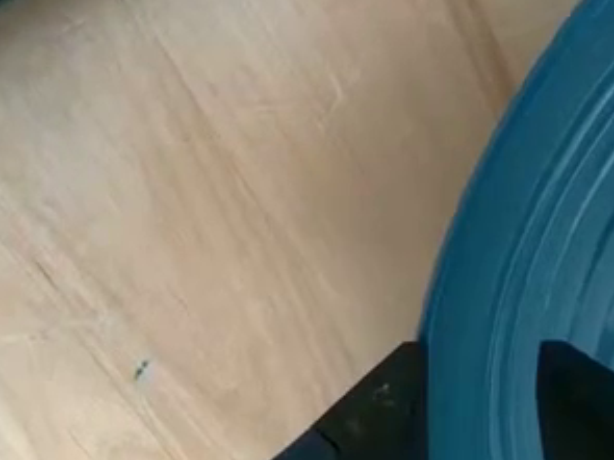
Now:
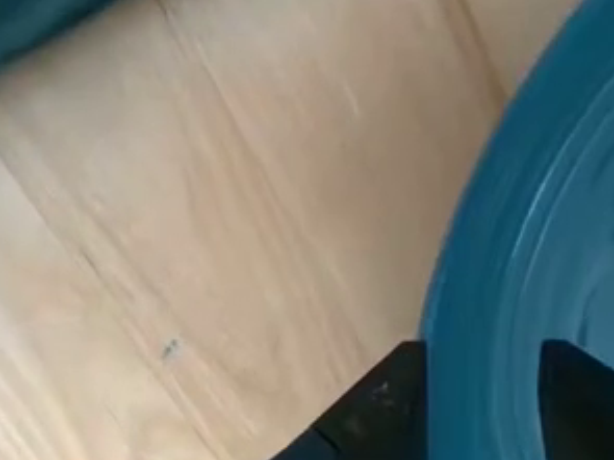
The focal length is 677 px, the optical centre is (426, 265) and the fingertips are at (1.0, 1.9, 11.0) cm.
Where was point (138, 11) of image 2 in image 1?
out of view
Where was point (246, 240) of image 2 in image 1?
[221, 248]
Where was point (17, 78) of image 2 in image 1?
out of view
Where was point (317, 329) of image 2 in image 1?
[305, 347]
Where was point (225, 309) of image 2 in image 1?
[201, 326]
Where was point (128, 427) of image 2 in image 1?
[96, 457]
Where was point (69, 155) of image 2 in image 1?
[15, 155]
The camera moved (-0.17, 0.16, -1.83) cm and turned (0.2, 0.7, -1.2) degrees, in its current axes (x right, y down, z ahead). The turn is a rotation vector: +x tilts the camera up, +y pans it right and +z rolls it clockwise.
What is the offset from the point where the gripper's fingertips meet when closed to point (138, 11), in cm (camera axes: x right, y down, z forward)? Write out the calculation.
In image 1: out of view, so can't triangulate
Estimated depth ≈ 12.9 cm
Right of the camera = (x - centre x) * depth / focal length = (138 - 426) * 12.9 / 677 = -5.5 cm
Down from the camera = (y - centre y) * depth / focal length = (11 - 265) * 12.9 / 677 = -4.8 cm
Offset = (right, down, depth) - fingertips = (-5.5, -4.8, 12.9) - (1.0, 1.9, 11.0) = (-6.5, -6.7, 1.9) cm
Would the fingertips close on that exact spot? no
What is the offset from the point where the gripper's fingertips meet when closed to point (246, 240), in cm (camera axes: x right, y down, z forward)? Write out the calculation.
In image 1: (221, 248)
Lens distortion: small
Corrected for the turn = (221, 248) rotated by (-0.2, -0.7, 1.2) degrees = (212, 246)
Parallax in x = 212 - 246 = -34 px
Pixels from centre = 212 - 426 = -214 px
Depth = (focal length * move right - pixels from centre * move ahead) / parallax = (677 * (-0.17) - (-214) * (-1.83)) / (-34) = (-115.09 - 391.62) / (-34) = -506.71 / (-34) = 14.9 cm
Right of the camera = (x - centre x) * depth / focal length = (246 - 426) * 14.9 / 677 = -4.0 cm
Down from the camera = (y - centre y) * depth / focal length = (240 - 265) * 14.9 / 677 = -0.6 cm
Offset = (right, down, depth) - fingertips = (-4.0, -0.6, 14.9) - (1.0, 1.9, 11.0) = (-5.0, -2.5, 3.9) cm
Would the fingertips close on that exact spot? no
